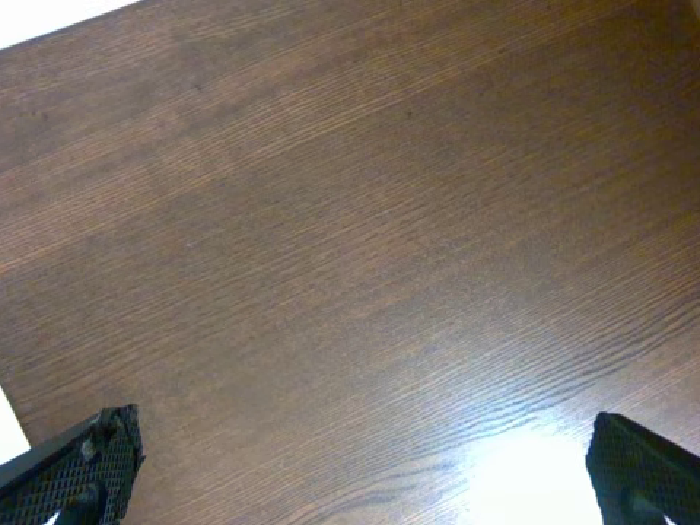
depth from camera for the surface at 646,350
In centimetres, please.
38 cm
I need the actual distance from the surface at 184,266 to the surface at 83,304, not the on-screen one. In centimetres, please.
8 cm
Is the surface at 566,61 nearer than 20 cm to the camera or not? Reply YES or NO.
NO
